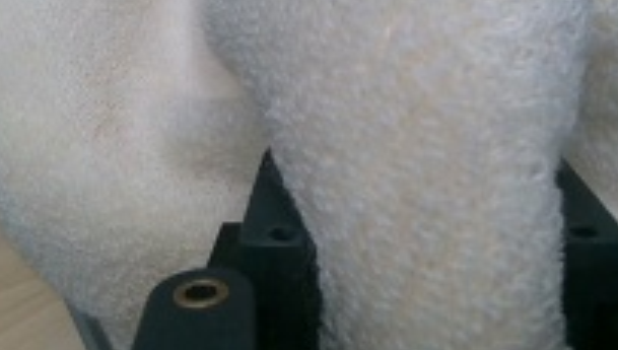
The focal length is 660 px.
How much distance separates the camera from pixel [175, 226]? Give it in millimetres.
Looks like 124 mm.

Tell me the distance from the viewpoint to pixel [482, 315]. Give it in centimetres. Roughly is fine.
Depth: 7 cm.

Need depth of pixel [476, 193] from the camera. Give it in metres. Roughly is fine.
Pixel [476, 193] sits about 0.07 m away.

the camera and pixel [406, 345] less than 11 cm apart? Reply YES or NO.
YES

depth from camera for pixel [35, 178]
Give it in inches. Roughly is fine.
Somewhere near 5 in.

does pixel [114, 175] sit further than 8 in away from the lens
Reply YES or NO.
NO

